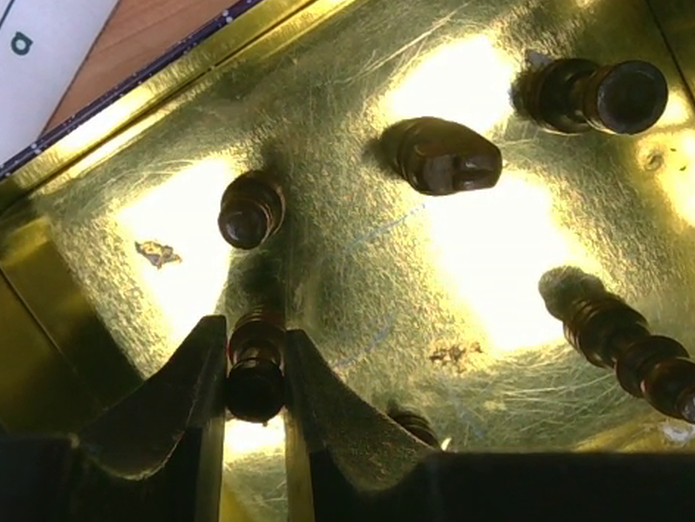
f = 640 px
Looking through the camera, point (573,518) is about 0.033 metres away.
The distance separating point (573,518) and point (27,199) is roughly 0.151 metres.
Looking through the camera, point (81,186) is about 0.151 metres away.
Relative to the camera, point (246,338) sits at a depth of 0.147 metres.
